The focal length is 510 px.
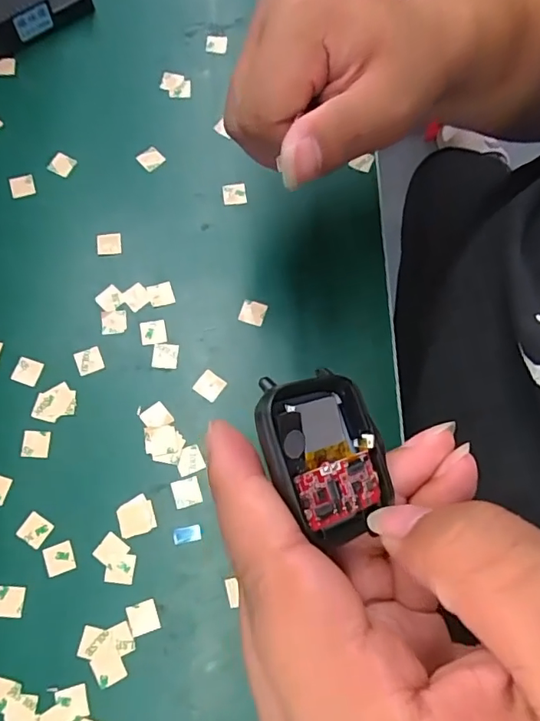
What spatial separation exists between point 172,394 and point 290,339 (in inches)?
3.18

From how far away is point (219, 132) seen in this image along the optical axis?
36.8 cm

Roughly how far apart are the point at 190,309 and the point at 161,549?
0.482ft

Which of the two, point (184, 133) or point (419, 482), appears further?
point (184, 133)

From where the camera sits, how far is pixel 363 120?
20.2 centimetres

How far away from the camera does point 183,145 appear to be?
0.364m

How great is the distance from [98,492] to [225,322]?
5.04 inches

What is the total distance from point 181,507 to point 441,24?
0.274 metres

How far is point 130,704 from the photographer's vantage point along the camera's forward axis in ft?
0.817

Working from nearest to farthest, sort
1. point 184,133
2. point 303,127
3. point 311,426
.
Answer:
point 311,426
point 303,127
point 184,133

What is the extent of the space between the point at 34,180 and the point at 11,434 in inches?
6.92

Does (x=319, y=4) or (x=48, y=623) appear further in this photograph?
(x=48, y=623)

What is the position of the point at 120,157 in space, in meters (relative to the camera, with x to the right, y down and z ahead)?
(-0.105, -0.140, 0.355)

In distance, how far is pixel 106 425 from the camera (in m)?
0.296

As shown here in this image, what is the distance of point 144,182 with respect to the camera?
354 millimetres

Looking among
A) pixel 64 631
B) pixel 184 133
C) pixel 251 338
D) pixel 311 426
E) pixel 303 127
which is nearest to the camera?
pixel 311 426

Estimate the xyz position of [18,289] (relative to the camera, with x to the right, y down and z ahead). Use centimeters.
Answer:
(-16.3, -4.6, 32.4)

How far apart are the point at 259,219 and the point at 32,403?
0.188 m

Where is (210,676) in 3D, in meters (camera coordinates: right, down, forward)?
(-0.031, 0.165, 0.255)

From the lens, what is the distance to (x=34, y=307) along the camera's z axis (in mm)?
320

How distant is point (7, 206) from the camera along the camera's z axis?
0.340 meters

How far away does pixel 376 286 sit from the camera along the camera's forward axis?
0.326 metres

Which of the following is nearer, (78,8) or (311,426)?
(311,426)
